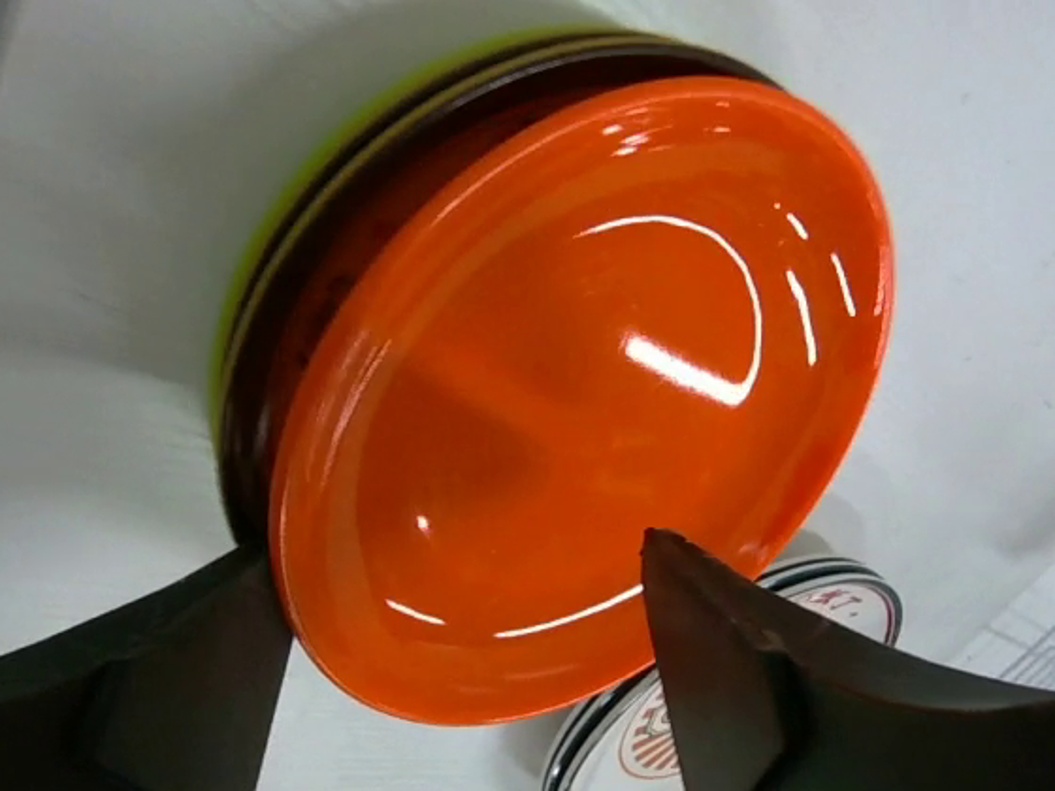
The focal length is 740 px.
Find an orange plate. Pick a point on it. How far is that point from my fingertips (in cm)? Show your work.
Where the fingertips would meet: at (466, 543), depth ≈ 14.9 cm
Orange plate: at (622, 334), depth ≈ 16.6 cm
Ahead = object depth − fingertip depth = 16.6 − 14.9 = 1.7 cm
Right of the fingertips ≈ 3.5 cm
Down from the fingertips ≈ -4.5 cm
Total distance = √(ahead² + right² + down²) = √(1.7² + 3.5² + (-4.5)²) = 5.9 cm
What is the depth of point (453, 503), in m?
0.166
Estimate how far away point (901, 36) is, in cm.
18.0
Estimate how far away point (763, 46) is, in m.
0.166
